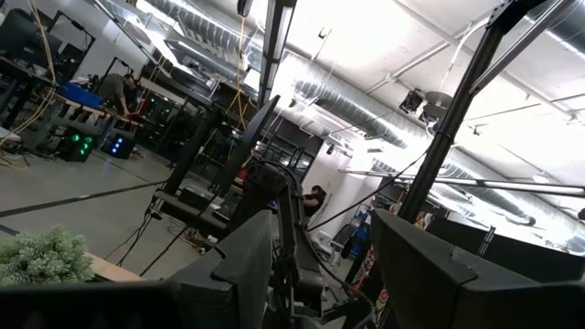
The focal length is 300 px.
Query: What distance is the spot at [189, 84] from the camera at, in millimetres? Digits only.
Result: 5575
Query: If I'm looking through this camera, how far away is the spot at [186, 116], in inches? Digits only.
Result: 226.6
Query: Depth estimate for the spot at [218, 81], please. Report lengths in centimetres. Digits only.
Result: 556.7
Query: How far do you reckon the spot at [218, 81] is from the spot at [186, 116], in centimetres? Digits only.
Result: 94.8
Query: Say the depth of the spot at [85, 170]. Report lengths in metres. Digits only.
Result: 4.168
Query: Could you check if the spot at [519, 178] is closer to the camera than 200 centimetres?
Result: No
